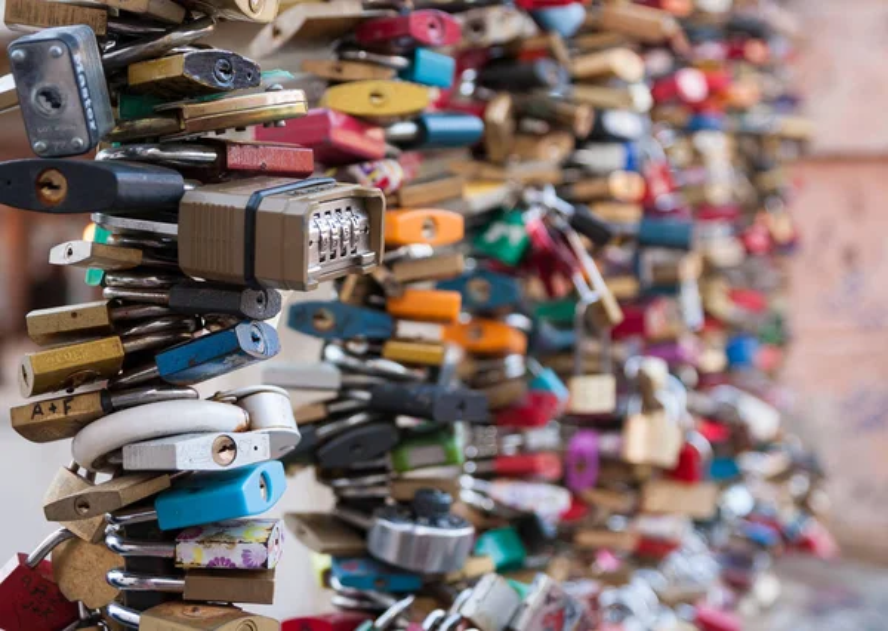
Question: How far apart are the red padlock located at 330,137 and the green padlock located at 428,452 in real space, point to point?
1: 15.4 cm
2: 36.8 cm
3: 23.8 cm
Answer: 1

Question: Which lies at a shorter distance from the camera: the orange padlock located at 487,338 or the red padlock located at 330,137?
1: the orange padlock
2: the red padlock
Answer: 2

